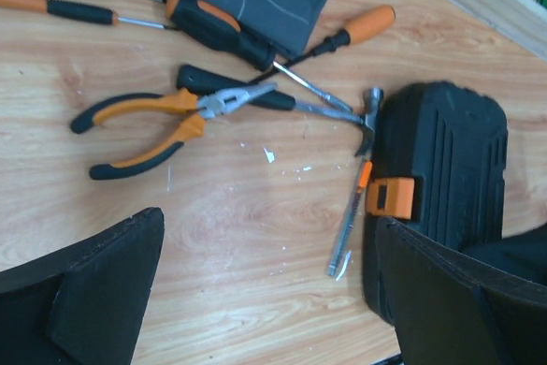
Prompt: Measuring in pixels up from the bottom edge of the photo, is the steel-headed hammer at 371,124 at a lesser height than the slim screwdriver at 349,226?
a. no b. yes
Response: a

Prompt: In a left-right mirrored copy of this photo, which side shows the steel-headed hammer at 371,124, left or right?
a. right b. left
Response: b

